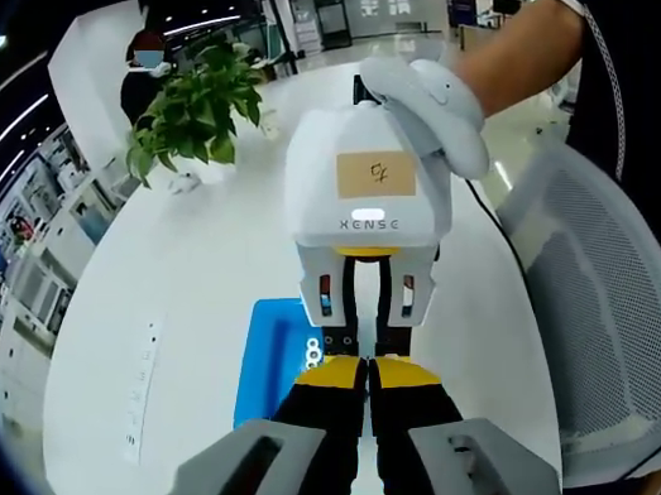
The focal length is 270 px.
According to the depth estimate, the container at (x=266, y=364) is 11.9 inches from the camera.
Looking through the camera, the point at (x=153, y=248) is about 22.1 inches away.
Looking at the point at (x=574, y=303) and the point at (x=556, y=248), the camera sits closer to the point at (x=574, y=303).
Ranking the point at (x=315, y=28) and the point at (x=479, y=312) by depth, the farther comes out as the point at (x=315, y=28).
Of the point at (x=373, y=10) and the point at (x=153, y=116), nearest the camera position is the point at (x=153, y=116).
